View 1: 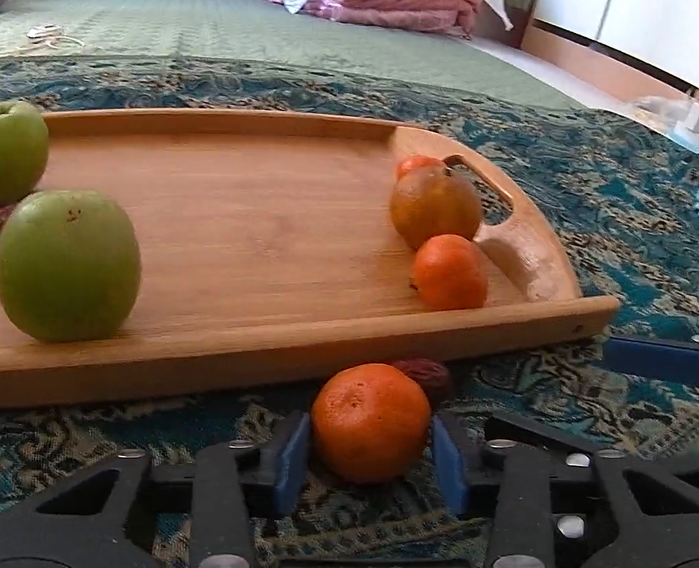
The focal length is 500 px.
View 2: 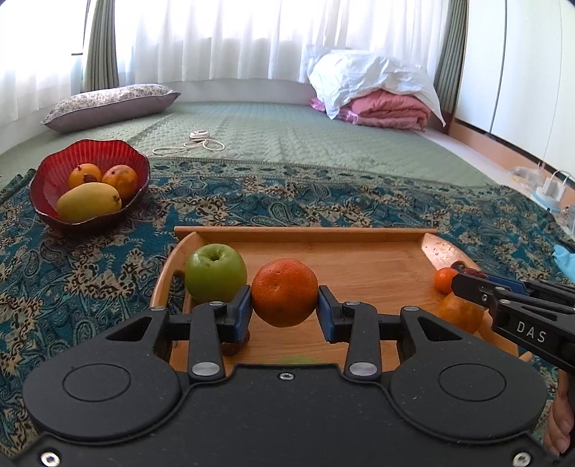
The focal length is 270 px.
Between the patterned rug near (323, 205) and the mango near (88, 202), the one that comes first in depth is the mango.
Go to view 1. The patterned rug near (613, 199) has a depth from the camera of forty-seven centimetres.
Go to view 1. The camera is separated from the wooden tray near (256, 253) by twenty-five centimetres.
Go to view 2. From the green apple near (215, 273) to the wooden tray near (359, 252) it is twenty centimetres.
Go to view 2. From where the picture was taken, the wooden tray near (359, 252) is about thirty-four centimetres away.
